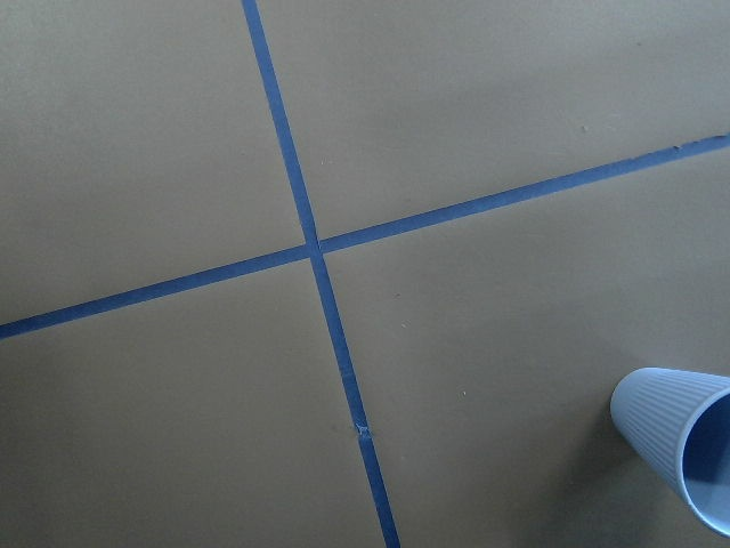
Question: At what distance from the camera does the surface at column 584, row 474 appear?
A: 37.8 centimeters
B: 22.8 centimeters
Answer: A

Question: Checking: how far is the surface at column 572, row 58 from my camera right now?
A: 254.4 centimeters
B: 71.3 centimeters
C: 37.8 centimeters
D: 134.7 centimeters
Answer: C

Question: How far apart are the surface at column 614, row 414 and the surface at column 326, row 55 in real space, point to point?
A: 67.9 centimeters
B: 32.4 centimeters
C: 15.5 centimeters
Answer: B

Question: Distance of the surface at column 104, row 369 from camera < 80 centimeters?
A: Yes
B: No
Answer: A

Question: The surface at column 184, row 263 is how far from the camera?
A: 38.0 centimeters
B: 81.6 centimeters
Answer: A

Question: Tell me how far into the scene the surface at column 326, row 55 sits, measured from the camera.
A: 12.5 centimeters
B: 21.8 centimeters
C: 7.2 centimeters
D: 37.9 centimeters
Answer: D

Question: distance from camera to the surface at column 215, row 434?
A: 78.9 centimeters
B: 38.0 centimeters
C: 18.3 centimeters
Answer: B

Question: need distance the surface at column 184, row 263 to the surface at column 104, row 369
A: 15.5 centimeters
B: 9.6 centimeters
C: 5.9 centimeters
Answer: B

